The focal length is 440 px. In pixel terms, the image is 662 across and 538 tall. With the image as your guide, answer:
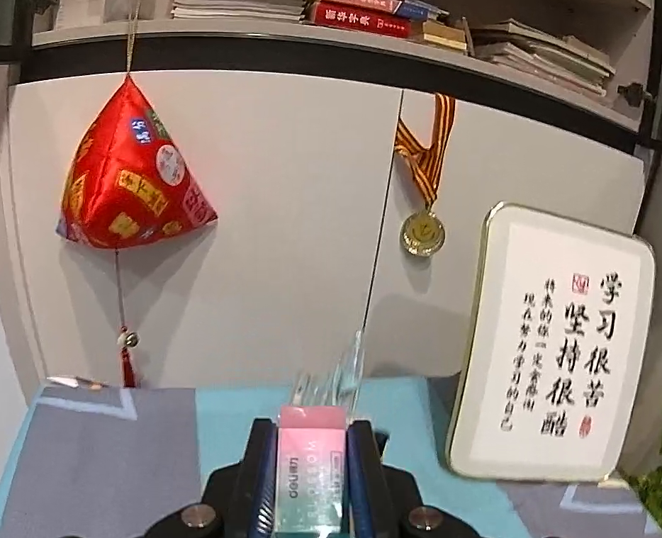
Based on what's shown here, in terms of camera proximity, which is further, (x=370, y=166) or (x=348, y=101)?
(x=370, y=166)

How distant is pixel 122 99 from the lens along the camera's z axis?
0.424 metres

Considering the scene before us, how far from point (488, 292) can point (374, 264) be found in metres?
0.295

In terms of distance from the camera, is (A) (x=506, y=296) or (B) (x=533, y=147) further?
(B) (x=533, y=147)

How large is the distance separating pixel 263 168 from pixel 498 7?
2.144 feet

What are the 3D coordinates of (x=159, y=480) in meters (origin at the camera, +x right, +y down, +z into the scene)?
(-0.136, 0.164, 0.296)

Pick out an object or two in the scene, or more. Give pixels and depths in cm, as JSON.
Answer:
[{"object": "medal", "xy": [421, 230], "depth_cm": 60.8}, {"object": "red hanging ornament", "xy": [130, 180], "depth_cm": 38.6}, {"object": "pink-and-teal eraser", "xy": [311, 485], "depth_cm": 10.3}, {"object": "blue-and-grey tablecloth", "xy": [116, 463], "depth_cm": 29.9}]

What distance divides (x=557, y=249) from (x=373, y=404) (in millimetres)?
233

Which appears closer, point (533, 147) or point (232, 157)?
point (232, 157)

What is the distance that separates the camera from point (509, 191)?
2.057 feet

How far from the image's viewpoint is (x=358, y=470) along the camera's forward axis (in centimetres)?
9.3

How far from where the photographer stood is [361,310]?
0.658 m

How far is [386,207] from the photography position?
1.964 feet

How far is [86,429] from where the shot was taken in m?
0.327

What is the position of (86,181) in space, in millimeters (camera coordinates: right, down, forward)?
(-234, -91, 368)

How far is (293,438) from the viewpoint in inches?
4.49

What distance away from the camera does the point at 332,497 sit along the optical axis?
100 mm

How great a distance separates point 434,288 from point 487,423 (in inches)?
13.64
